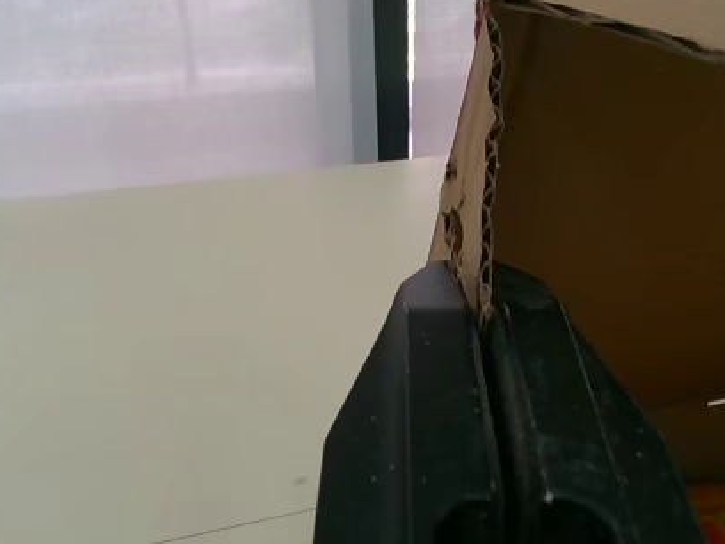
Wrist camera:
At what distance from the camera does pixel [276, 502] appear?
[A] 0.125 metres
[B] 0.580 metres
[C] 0.269 metres
[D] 1.248 metres
[C] 0.269 metres
Let me check the distance from pixel [576, 431] to pixel [388, 2].
[A] 0.412 metres
[B] 0.725 metres
[B] 0.725 metres
Am I right that pixel [461, 280] is closer to the camera than pixel [270, 43], or not?
[A] Yes
[B] No
[A] Yes
What distance separates pixel [429, 351] from pixel [270, 43]?
[A] 0.700 metres
[B] 1.246 metres
[A] 0.700 metres
Is it more than 1.5 metres from the camera to pixel [240, 134]?
[A] No
[B] Yes
[A] No
I want to know how far pixel [576, 431] is from the camera.
[A] 0.062 metres
[B] 0.122 metres
[A] 0.062 metres
How far away from the viewer does pixel [429, 351] sit?
[A] 0.039 metres
[B] 0.127 metres
[C] 0.071 metres
[C] 0.071 metres
